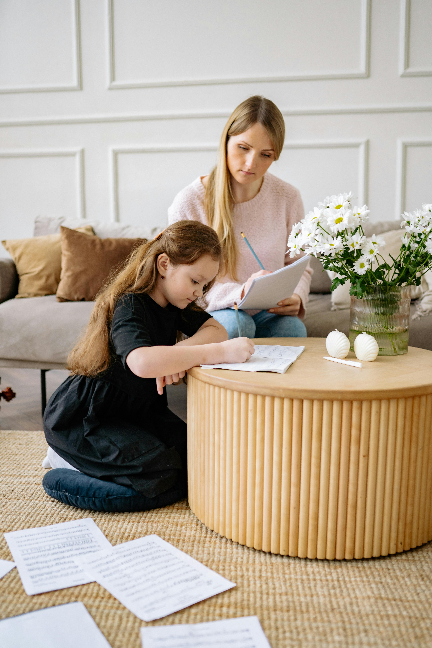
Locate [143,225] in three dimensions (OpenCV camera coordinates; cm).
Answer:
(-42, -57, 303)

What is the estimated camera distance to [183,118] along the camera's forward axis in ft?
9.53

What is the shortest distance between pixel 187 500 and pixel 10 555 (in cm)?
44

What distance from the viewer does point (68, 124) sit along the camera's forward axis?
303 centimetres

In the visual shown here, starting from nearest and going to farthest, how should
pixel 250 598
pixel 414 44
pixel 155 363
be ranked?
pixel 250 598
pixel 155 363
pixel 414 44

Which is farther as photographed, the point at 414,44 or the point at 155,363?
the point at 414,44

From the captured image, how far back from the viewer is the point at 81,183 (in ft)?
10.0

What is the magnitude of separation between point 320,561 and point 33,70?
3.04 m

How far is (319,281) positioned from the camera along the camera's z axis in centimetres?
247

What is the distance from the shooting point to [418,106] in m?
2.68

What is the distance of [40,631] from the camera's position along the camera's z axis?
838mm

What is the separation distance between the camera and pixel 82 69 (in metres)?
2.96

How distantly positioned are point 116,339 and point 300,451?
48 centimetres

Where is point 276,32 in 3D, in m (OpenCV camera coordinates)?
(0.32, -1.53, 2.74)

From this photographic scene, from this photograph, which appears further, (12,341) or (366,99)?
(366,99)

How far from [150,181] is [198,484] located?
85.8 inches

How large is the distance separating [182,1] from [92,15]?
512 millimetres

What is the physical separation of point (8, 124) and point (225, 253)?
207 centimetres

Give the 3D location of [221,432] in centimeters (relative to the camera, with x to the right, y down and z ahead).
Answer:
(1, 23, 108)

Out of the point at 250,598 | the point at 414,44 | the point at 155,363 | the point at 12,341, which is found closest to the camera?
the point at 250,598

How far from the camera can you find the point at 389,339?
1.26 meters

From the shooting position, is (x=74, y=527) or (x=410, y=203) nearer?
(x=74, y=527)

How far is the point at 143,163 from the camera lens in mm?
2979
